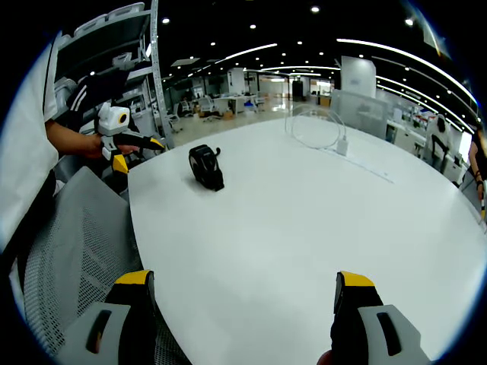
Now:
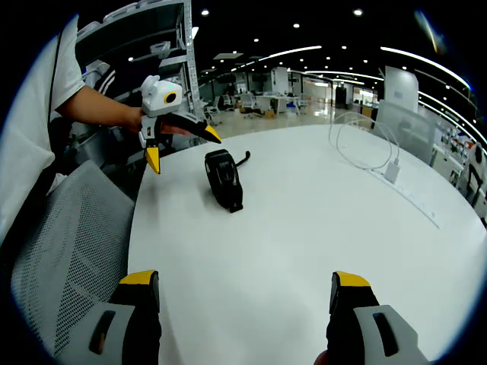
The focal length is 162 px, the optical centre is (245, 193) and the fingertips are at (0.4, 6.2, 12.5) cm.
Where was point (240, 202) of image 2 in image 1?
[222, 182]
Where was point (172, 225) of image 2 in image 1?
[169, 209]
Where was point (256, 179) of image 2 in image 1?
[230, 167]
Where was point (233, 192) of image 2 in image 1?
[215, 176]
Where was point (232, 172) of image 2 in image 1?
[213, 160]
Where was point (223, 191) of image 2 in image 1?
[207, 176]
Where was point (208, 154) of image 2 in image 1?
[193, 149]
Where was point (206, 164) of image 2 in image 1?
[191, 157]
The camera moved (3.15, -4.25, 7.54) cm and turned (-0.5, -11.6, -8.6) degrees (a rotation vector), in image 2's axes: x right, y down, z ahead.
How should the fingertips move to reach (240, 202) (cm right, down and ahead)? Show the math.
Same point in image 1: (222, 182)
Lens distortion: small
With the camera's turn undone = (222, 182) rotated by (0.5, 11.6, 8.6) degrees = (257, 180)
Shift in y = 180 - 202 = -22 px
Pixels from centre = 180 - 193 = -13 px
Depth = (focal length * move down - pixels from centre * move ahead) / shift = (162 * (-4.25) - (-13) * 7.54) / (-22) = (-688.5 - (-98.02)) / (-22) = -590.48 / (-22) = 26.8 cm
Right of the camera = (x - centre x) * depth / focal length = (240 - 245) * 26.8 / 162 = -0.8 cm
Down from the camera = (y - centre y) * depth / focal length = (202 - 193) * 26.8 / 162 = 1.5 cm
Offset = (right, down, depth) - fingertips = (-0.8, 1.5, 26.8) - (0.4, 6.2, 12.5) = (-1.2, -4.7, 14.3) cm
If I closed now, would that point be between the fingertips? no
